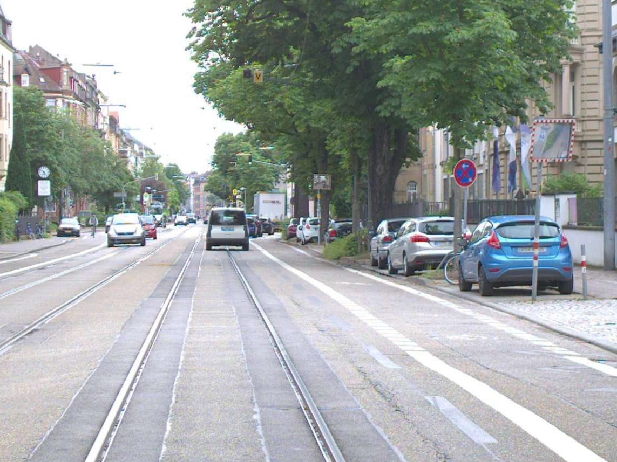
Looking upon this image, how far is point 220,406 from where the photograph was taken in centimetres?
1439

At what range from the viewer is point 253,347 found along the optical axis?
20.3m

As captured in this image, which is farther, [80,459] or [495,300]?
[495,300]

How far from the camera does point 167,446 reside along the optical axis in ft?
38.7

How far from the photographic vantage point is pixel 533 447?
11.9 m

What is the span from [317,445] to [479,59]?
96.0 feet

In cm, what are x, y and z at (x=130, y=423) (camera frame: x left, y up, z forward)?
(128, -138, 1328)

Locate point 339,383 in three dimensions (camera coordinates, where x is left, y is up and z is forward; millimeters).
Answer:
(-269, -1328, 16233)

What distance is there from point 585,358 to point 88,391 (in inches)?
277

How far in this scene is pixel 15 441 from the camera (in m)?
11.9

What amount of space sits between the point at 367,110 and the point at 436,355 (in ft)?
138

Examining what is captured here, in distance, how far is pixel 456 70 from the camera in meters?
40.9

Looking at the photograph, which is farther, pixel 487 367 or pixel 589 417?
pixel 487 367

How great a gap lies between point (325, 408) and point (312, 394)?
1.13 metres

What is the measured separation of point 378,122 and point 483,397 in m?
45.4

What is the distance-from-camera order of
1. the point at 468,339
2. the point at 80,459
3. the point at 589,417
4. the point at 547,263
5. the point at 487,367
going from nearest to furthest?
the point at 80,459 → the point at 589,417 → the point at 487,367 → the point at 468,339 → the point at 547,263

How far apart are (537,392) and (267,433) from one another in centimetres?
392

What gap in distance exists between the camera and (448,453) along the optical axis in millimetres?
11679

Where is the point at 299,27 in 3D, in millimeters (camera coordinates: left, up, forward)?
(289, 6815, 62444)

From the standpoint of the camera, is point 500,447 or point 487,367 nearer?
point 500,447

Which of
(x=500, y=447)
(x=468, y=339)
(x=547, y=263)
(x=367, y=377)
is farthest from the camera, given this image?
(x=547, y=263)

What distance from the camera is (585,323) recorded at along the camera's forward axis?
1037 inches

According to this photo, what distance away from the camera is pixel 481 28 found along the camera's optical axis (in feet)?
133
